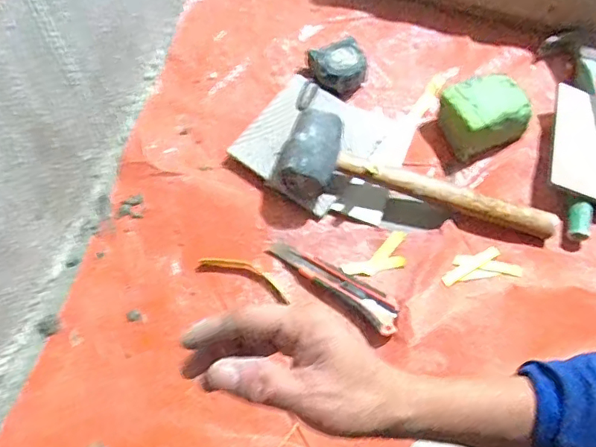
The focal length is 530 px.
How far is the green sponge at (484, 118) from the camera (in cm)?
66.7
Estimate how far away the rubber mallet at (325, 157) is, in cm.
61.5
